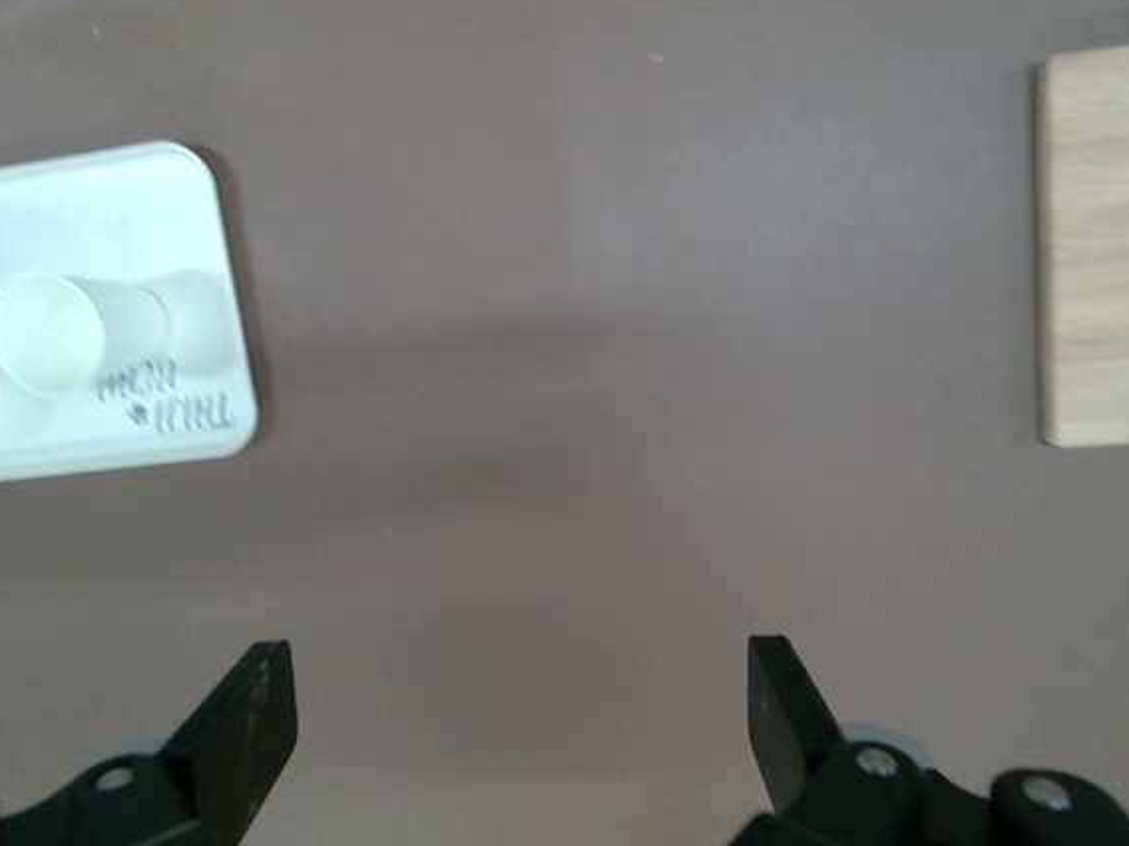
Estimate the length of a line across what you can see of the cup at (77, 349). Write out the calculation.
Real size ~ 7.0 cm
Opposite edges: (77, 279), (77, 391)
Apparent size = 391 - 279 = 112 px
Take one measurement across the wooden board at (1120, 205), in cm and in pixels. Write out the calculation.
Real size ~ 23.7 cm
Opposite edges: (1120, 48), (1120, 442)
Apparent size = 442 - 48 = 394 px
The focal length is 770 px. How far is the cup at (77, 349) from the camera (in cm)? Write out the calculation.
Distance = focal length * real size / apparent size = 770 * 7.0 / 112 = 48.1 cm
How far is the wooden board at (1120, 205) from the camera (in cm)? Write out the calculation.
Distance = focal length * real size / apparent size = 770 * 23.7 / 394 = 46.3 cm
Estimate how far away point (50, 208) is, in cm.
54.6
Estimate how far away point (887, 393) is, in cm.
50.1
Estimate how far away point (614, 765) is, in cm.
56.0
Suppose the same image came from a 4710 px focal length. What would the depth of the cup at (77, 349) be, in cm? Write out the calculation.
Distance = focal length * real size / apparent size = 4710 * 7.0 / 112 = 294.4 cm
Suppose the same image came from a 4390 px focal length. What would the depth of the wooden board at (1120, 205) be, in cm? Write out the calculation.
Distance = focal length * real size / apparent size = 4390 * 23.7 / 394 = 264.1 cm
